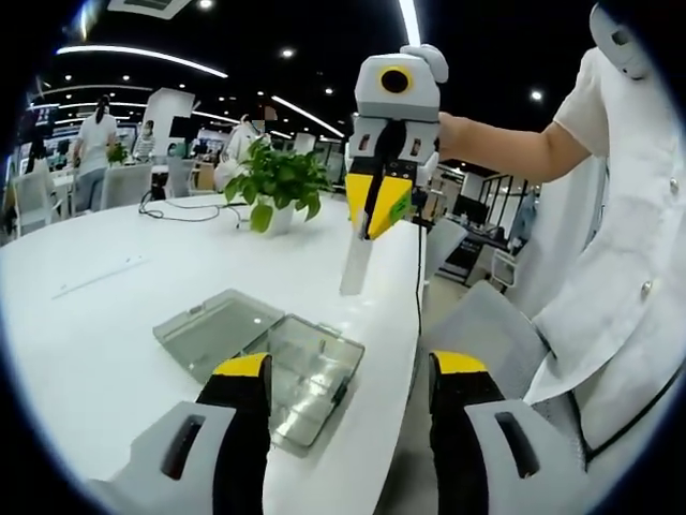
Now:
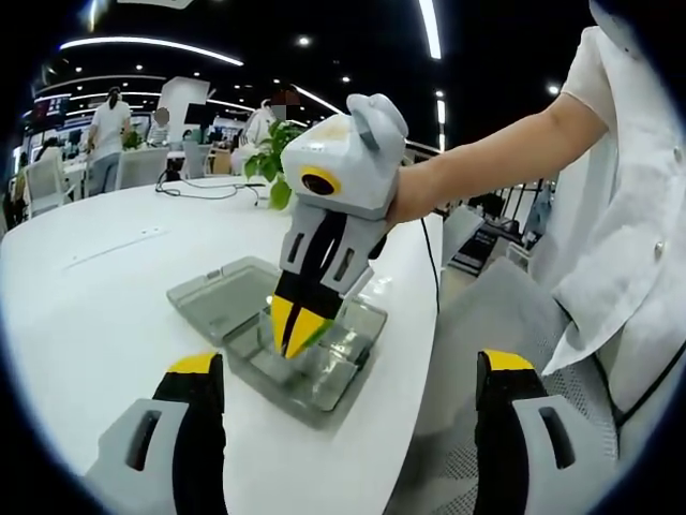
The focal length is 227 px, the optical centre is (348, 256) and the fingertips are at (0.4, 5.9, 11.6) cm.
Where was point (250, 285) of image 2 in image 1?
[230, 320]
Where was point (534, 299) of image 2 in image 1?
[514, 328]
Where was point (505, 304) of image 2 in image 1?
[484, 331]
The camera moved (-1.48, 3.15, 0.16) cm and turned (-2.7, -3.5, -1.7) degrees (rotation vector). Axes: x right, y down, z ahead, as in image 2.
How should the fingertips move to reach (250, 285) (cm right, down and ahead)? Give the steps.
Match in image 1: (230, 320)
Lens distortion: too large to triangulate
Depth ≈ 28.8 cm
Right of the camera ≈ -13.4 cm
Down from the camera ≈ 4.0 cm
From the fingertips = (right, down, depth) - fingertips = (-13.4, 4.0, 28.8) - (0.4, 5.9, 11.6) = (-13.8, -1.9, 17.2) cm
Is that point where the fingertips would close? no
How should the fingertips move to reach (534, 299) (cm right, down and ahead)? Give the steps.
Match in image 1: (514, 328)
Lens distortion: too large to triangulate
Depth ≈ 20.9 cm
Right of the camera ≈ 23.4 cm
Down from the camera ≈ 5.5 cm
From the fingertips = (right, down, depth) - fingertips = (23.4, 5.5, 20.9) - (0.4, 5.9, 11.6) = (23.0, -0.4, 9.3) cm
Is that point where the fingertips would close? no
